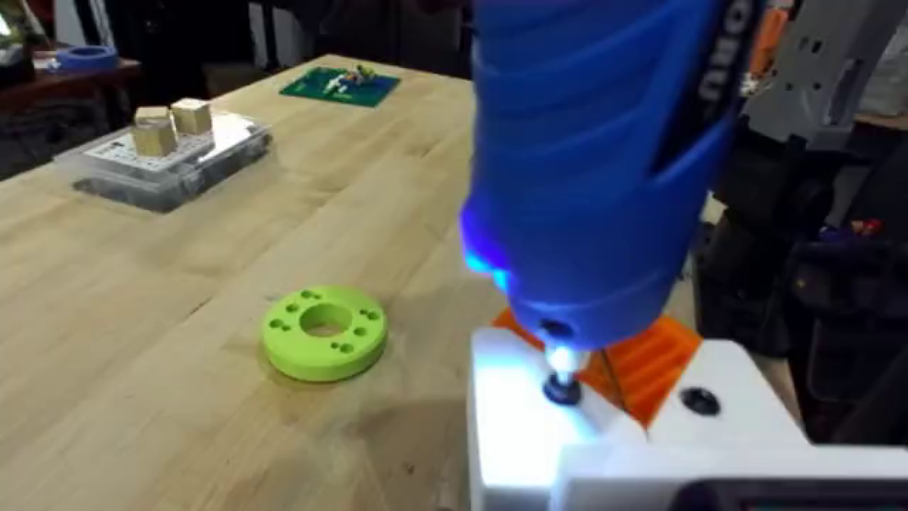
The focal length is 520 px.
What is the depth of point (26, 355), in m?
0.354
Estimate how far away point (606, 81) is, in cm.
9.4
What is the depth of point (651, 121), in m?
0.096
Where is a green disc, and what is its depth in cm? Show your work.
Location: (324, 337)
Edges: (261, 334), (386, 334)
Apparent size = 386 − 261 = 125 px
Real size ≈ 8.7 cm
Distance = focal length × real size ÷ apparent size = 520 × 8.7 ÷ 125 = 36.2 cm
